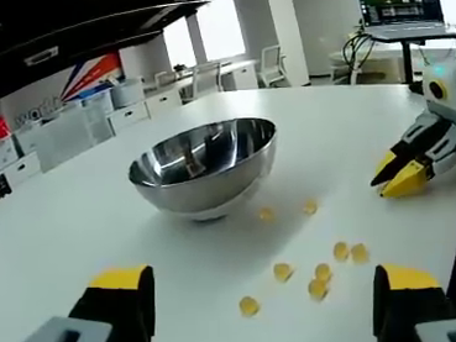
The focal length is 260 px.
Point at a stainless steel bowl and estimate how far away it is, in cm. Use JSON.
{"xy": [209, 179], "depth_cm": 24.5}
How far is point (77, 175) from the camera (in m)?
0.632
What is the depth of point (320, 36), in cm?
455.7
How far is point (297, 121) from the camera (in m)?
0.615
